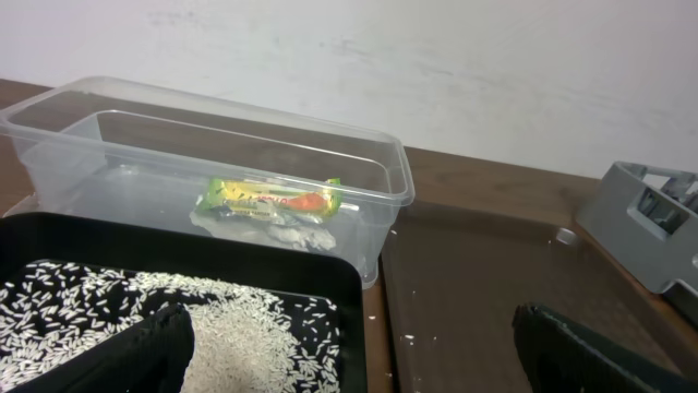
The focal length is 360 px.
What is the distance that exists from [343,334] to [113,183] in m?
0.215

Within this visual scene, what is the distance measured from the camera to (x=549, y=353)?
0.266 ft

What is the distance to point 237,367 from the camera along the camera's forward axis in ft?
0.782

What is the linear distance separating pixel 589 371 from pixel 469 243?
0.373 m

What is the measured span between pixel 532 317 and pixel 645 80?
29.17 inches

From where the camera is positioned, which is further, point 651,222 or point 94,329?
point 651,222

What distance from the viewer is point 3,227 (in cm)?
25.0

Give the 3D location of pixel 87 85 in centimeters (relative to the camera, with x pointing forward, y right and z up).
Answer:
(33.9, -25.5, 10.7)

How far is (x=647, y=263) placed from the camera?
1.428 ft

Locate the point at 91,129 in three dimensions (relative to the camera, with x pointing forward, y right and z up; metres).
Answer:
(0.345, -0.256, 0.067)

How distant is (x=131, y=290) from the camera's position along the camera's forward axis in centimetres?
27.2

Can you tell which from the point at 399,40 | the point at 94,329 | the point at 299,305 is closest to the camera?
the point at 94,329

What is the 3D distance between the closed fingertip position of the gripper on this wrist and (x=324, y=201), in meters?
0.196

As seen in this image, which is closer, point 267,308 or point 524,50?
point 267,308

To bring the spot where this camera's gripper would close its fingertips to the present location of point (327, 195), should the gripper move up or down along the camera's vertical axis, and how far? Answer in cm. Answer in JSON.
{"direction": "up", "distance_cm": 3.5}

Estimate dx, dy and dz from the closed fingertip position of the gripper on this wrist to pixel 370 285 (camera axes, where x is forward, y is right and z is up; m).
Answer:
(0.235, 0.019, -0.049)

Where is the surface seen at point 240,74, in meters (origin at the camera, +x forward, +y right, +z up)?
(0.549, -0.172, 0.190)

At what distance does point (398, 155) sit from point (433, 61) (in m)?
0.299

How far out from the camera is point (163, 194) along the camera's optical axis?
280 millimetres

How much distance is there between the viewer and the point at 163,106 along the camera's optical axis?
36.7 cm

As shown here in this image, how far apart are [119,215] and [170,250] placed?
0.055 metres

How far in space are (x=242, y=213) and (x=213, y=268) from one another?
5.1 cm

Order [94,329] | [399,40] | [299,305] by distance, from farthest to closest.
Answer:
[399,40] → [299,305] → [94,329]

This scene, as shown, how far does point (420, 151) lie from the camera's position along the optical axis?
63.8 cm

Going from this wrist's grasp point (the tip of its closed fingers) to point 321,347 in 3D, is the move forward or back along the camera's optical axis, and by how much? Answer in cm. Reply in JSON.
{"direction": "forward", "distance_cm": 17.1}

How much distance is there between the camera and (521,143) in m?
0.658
